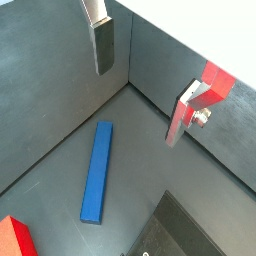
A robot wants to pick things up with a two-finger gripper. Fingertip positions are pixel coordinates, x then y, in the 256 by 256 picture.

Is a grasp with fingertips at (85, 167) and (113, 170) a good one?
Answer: Yes

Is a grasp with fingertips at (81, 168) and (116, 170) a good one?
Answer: Yes

